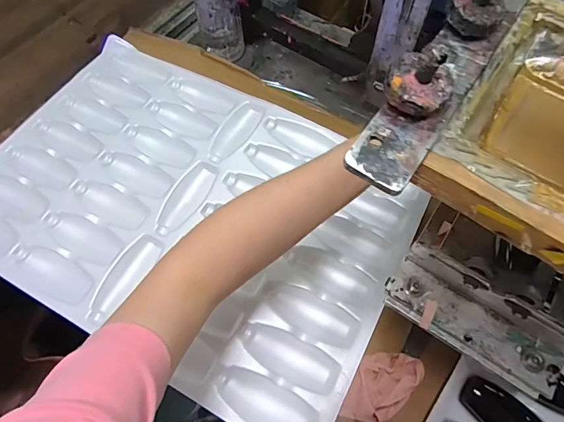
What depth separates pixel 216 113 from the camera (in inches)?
22.74

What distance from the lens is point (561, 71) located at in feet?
0.792

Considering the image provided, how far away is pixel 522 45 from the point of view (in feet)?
0.801

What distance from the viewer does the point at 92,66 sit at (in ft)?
2.067

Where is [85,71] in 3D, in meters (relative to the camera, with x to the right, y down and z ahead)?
(-0.302, -0.216, 0.624)

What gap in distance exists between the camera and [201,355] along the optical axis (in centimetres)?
43.9

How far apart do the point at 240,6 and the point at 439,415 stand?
0.589 m

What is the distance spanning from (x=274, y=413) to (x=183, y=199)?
0.883ft

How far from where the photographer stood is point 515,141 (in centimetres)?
22.9

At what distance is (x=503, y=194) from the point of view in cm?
18.8

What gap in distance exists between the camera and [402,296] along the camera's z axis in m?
0.329

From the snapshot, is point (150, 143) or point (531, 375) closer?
point (531, 375)

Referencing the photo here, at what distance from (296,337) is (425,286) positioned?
0.573 feet

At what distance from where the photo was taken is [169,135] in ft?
1.859

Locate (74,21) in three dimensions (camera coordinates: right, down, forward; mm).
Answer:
(-392, -360, 764)

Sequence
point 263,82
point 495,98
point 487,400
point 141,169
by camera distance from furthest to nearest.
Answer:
point 263,82 > point 141,169 > point 487,400 > point 495,98

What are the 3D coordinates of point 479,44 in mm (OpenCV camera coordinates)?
(113, -95, 222)

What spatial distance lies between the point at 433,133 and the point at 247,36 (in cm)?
53.3

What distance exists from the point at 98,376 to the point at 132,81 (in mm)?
483

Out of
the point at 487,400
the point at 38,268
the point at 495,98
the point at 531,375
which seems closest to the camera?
the point at 495,98

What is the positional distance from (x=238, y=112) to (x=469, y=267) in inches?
15.15

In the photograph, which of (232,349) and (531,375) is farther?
(232,349)

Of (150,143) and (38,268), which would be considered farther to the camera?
(150,143)
